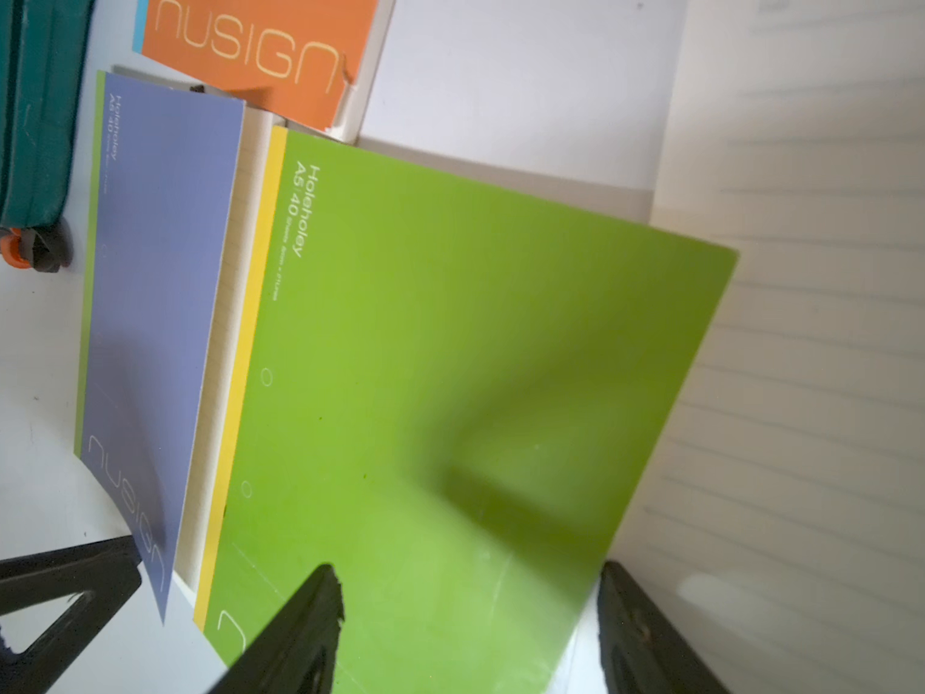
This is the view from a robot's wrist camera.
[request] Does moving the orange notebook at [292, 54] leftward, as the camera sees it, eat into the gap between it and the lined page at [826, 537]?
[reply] No.
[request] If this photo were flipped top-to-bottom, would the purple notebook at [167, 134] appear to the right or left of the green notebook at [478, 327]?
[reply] Left.
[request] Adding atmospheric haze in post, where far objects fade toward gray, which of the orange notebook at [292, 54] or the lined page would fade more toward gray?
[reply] The orange notebook.
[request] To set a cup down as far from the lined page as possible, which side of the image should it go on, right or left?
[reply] Left.
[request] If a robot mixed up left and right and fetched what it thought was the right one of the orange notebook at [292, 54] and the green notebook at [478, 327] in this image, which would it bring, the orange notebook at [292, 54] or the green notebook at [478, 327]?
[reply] The orange notebook.
